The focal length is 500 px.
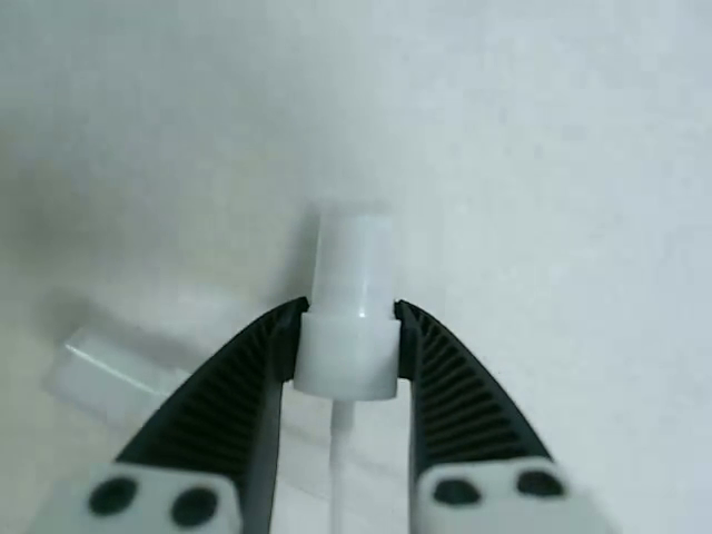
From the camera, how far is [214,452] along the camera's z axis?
0.087 meters

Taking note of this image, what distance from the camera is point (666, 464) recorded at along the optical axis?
0.601 ft

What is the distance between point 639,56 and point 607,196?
39 mm

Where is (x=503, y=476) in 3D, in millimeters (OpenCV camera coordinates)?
(21, 32, 78)

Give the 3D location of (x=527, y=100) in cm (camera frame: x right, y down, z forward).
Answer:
(4.4, -4.5, 13.7)

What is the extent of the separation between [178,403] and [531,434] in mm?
66

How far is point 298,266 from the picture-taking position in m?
0.150

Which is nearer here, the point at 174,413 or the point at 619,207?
the point at 174,413

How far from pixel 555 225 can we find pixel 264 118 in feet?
0.296

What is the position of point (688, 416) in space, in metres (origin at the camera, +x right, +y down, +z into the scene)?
(0.114, 0.053, 0.177)

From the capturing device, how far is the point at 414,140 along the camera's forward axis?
0.139 meters

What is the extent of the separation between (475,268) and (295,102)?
71 millimetres

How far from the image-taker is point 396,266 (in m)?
0.152

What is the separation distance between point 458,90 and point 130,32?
0.086 meters

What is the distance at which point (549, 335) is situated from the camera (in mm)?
163

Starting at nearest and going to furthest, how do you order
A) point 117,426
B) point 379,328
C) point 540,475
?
1. point 540,475
2. point 379,328
3. point 117,426

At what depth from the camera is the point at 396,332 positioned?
12.6 centimetres

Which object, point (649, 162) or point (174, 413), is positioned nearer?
point (174, 413)

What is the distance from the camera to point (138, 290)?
151mm

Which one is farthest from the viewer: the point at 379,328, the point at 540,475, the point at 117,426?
the point at 117,426

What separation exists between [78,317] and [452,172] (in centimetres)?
12.0

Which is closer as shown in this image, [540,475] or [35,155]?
[540,475]

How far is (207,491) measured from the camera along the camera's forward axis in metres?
0.075
